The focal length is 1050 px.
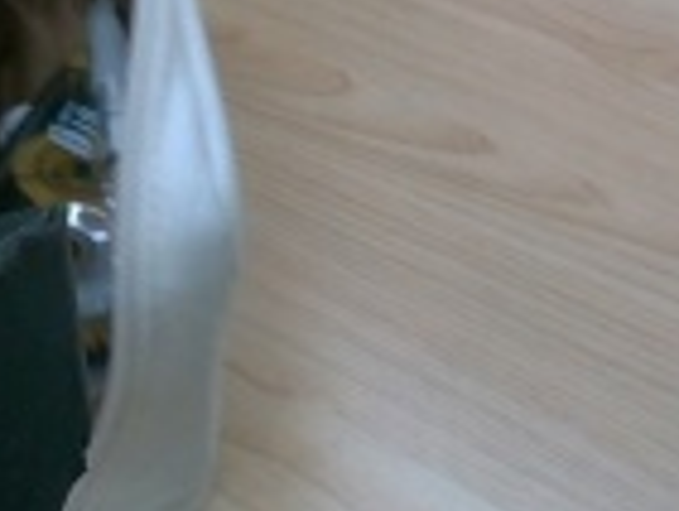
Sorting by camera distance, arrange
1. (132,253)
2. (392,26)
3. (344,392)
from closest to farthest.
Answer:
1. (132,253)
2. (344,392)
3. (392,26)

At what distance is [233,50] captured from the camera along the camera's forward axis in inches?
13.22

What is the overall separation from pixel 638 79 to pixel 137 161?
18.7cm

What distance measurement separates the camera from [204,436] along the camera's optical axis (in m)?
0.220

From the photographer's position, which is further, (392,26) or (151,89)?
(392,26)

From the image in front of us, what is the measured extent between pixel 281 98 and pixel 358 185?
0.043 metres

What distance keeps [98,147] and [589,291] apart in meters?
0.129

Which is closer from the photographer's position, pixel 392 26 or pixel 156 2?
pixel 156 2

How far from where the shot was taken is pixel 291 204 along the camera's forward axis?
0.976 ft

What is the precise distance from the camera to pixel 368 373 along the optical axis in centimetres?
26.4

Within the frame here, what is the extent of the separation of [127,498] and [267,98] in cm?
13.9

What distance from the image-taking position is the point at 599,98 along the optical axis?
1.015 feet

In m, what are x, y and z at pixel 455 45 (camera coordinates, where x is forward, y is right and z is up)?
(0.329, 0.037, 0.067)

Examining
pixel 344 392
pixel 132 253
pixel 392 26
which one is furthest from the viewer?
pixel 392 26

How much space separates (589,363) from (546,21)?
127 millimetres

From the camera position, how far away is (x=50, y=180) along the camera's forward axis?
0.833ft

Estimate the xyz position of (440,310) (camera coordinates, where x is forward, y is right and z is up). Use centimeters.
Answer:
(27.2, 2.7, -1.4)

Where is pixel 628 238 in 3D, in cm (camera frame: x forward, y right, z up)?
(27.9, 7.9, 0.5)

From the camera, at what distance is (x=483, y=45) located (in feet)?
1.075

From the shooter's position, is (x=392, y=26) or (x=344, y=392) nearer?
(x=344, y=392)

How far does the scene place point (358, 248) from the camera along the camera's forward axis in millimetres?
286

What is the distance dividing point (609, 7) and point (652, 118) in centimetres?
5.1

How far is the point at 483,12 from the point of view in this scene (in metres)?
0.336
